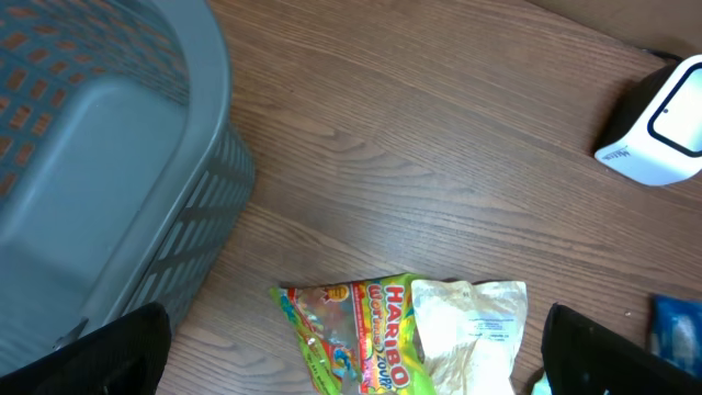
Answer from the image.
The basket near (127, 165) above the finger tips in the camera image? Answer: yes
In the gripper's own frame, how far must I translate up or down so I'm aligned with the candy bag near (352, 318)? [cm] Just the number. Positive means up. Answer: -22
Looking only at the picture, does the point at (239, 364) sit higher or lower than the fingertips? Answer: lower
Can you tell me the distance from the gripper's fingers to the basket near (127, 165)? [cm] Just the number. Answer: 43
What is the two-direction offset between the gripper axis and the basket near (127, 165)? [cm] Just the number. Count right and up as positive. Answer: -27, -8
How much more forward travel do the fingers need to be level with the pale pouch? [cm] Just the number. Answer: 22
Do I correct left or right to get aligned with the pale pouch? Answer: right
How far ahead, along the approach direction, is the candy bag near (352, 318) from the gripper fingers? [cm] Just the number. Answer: 23
